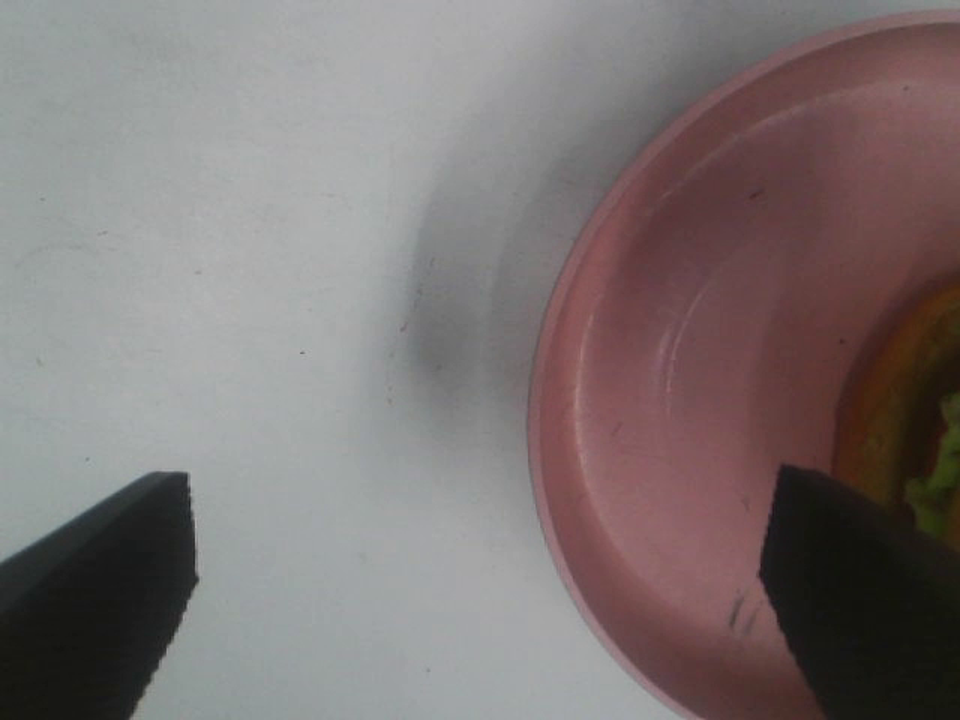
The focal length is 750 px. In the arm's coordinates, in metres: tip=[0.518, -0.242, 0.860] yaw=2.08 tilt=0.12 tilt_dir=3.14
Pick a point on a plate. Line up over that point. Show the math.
Plate: at (674, 450)
Where the gripper would land: (450, 340)
Gap right in the picture: about 0.068 m
Gap up in the picture: about -0.032 m
Picture right, in the arm's axes = (cos(yaw), sin(yaw)) = (cos(2.08), sin(2.08)) = (-0.487, 0.873)
Picture up, in the arm's axes = (-sin(yaw), cos(yaw)) = (-0.873, -0.487)
Move = gap right * picture right + gap up * picture up = 0.068 * (-0.487, 0.873) + (-0.032) * (-0.873, -0.487) = (-0.005, 0.075) m
Target = tip + move = (0.518, -0.242) + (-0.005, 0.075) = (0.513, -0.167) m
Length of the move = sqrt((-0.005)^2 + 0.075^2) = 0.075 m
Lined up to begin with (within 0.02 m)? 0.075 >= 0.02, so no
